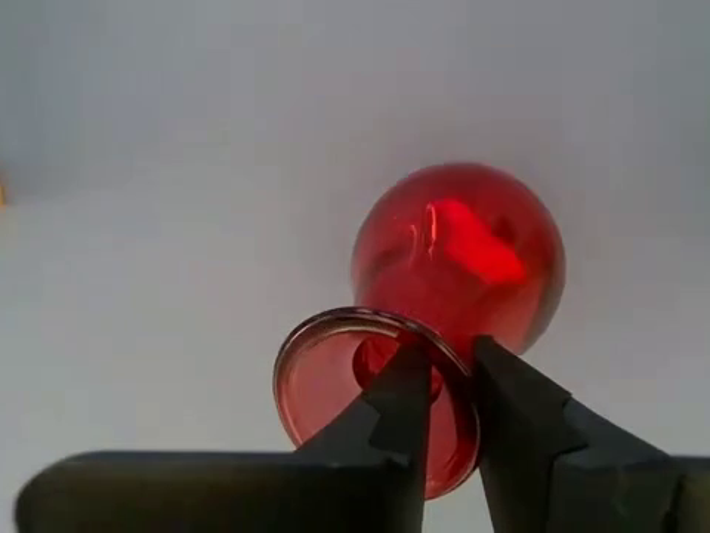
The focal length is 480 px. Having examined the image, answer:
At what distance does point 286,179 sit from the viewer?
19.0 centimetres

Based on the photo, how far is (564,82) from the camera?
0.156m

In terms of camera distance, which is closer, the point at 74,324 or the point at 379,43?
the point at 379,43

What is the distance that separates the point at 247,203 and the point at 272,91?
0.146 feet

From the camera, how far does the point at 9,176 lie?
221 mm

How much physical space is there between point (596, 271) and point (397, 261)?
0.299 feet

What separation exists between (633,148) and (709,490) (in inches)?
6.02

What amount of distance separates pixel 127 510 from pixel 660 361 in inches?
7.54

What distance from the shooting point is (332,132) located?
18.1 cm

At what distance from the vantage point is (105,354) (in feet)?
0.773

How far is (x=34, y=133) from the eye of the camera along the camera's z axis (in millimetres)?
212

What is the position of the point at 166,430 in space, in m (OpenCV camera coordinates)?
(-0.091, 0.079, 0.239)

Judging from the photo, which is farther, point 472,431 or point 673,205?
point 673,205

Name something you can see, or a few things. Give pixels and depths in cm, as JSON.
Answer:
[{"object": "red vase", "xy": [457, 264], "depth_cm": 12.1}]

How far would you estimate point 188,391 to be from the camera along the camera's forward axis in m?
0.230

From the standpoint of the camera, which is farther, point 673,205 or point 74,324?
point 74,324

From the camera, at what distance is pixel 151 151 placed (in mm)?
201

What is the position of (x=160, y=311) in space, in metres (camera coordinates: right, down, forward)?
(-0.086, 0.020, 0.221)
